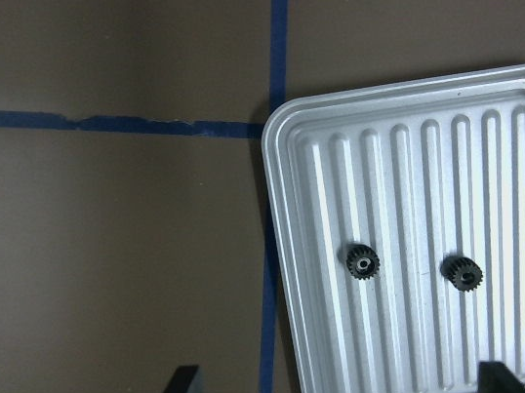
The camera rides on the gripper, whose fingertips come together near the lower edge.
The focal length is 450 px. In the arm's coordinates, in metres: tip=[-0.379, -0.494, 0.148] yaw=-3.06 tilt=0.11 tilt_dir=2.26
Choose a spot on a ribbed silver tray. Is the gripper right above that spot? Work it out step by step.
Ribbed silver tray: pixel (428, 171)
Going straight down, the gripper lands at: (307, 251)
Gap right in the picture ≈ 0.082 m
Gap up in the picture ≈ 0.053 m
Picture right, in the arm's axes = (cos(yaw), sin(yaw)) = (cos(-3.06), sin(-3.06)) = (-0.997, -0.082)
Picture up, in the arm's axes = (-sin(yaw), cos(yaw)) = (0.082, -0.997)
Move = gap right × picture right + gap up × picture up = 0.082 × (-0.997, -0.082) + 0.053 × (0.082, -0.997) = (-0.077, -0.060) m
Goal = tip + move = (-0.379, -0.494) + (-0.077, -0.060) = (-0.456, -0.554) m
Length of the move = √((-0.077)² + (-0.060)²) = 0.098 m
Lined up (within 0.02 m)? 0.098 ≥ 0.02, so no
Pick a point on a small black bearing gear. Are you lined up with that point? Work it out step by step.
Small black bearing gear: pixel (363, 261)
Going straight down, the gripper lands at: (307, 251)
Gap right in the picture ≈ 0.038 m
Gap up in the picture ≈ -0.008 m
Picture right, in the arm's axes = (cos(yaw), sin(yaw)) = (cos(-3.06), sin(-3.06)) = (-0.997, -0.082)
Picture up, in the arm's axes = (-sin(yaw), cos(yaw)) = (0.082, -0.997)
Move = gap right × picture right + gap up × picture up = 0.038 × (-0.997, -0.082) + (-0.008) × (0.082, -0.997) = (-0.039, 0.005) m
Goal = tip + move = (-0.379, -0.494) + (-0.039, 0.005) = (-0.418, -0.489) m
Length of the move = √((-0.039)² + 0.005²) = 0.039 m
Lined up (within 0.02 m)? 0.039 ≥ 0.02, so no
